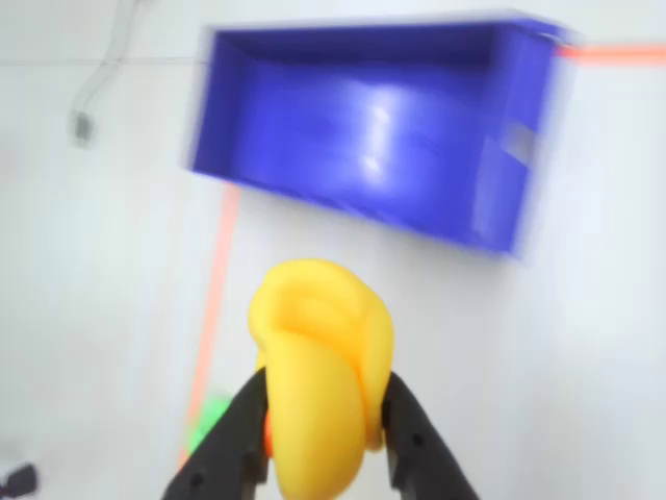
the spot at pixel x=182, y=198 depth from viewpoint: 35.4 cm.
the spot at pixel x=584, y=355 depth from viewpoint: 18.9 cm.
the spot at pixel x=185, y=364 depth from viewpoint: 34.0 cm.
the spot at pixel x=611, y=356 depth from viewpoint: 18.3 cm.
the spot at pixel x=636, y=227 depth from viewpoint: 18.6 cm.
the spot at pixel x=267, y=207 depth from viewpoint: 31.5 cm.
